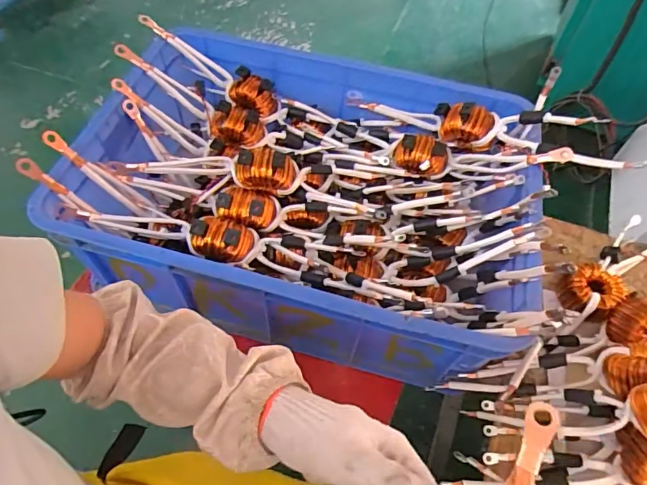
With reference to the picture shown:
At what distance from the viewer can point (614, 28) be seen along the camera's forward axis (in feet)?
4.653

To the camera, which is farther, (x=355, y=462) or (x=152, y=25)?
(x=152, y=25)

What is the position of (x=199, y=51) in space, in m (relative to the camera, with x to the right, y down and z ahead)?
(-0.207, -0.320, 0.764)

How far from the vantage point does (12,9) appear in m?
2.261

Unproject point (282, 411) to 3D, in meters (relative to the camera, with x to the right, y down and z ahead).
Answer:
(-0.030, 0.123, 0.334)

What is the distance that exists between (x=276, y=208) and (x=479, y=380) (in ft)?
1.182

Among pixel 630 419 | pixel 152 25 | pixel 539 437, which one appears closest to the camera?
pixel 539 437

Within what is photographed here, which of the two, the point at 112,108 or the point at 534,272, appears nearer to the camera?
the point at 534,272

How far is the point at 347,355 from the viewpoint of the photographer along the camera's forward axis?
25.37 inches

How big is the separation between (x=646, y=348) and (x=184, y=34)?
2.594 feet

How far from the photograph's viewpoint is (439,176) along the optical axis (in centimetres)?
70.7

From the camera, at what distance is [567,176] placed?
1.690 m

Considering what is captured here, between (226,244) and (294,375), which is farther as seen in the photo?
(226,244)

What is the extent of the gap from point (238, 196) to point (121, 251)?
0.178 meters

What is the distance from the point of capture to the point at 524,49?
2.269 metres

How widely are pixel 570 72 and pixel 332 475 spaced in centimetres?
172.9

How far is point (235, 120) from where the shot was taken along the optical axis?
0.710 m

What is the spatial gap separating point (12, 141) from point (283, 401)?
1944mm

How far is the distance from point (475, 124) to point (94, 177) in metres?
0.538

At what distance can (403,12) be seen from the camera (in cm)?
232.4

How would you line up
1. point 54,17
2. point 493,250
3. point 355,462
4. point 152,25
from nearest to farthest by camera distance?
point 355,462
point 493,250
point 152,25
point 54,17

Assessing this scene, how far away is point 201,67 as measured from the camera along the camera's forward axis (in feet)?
2.528

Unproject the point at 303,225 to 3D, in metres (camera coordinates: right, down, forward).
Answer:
(-0.030, -0.026, 0.700)
